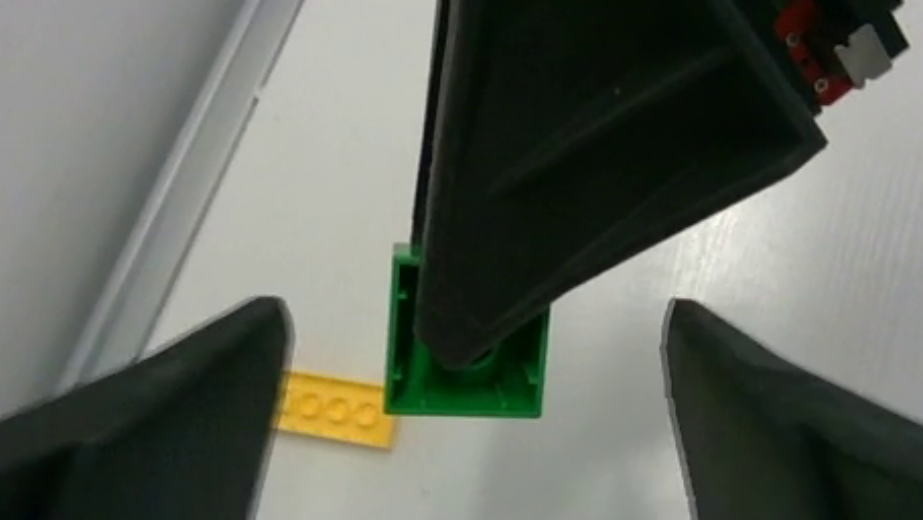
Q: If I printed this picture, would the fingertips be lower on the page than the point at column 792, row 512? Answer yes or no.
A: no
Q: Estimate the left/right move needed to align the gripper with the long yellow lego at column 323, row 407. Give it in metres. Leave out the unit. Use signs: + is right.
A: -0.09
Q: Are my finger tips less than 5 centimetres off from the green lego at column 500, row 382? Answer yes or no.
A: yes
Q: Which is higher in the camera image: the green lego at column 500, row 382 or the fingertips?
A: the fingertips
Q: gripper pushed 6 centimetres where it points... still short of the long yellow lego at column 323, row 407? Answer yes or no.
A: yes
